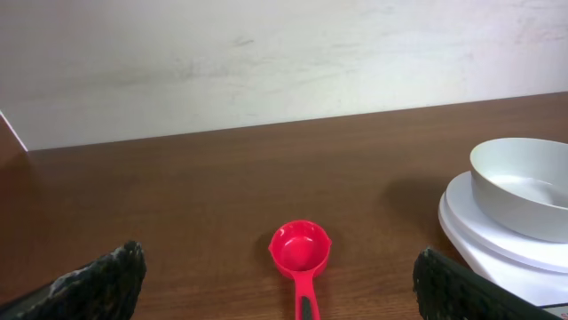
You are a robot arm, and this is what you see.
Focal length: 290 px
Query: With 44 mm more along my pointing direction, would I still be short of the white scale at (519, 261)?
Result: yes
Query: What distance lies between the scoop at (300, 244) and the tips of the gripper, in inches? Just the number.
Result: 8.6
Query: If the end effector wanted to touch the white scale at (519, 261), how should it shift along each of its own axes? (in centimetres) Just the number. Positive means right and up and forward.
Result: (20.2, -11.3, 11.1)
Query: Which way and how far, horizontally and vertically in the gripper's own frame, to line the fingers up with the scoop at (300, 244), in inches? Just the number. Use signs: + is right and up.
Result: (0.7, -5.6)
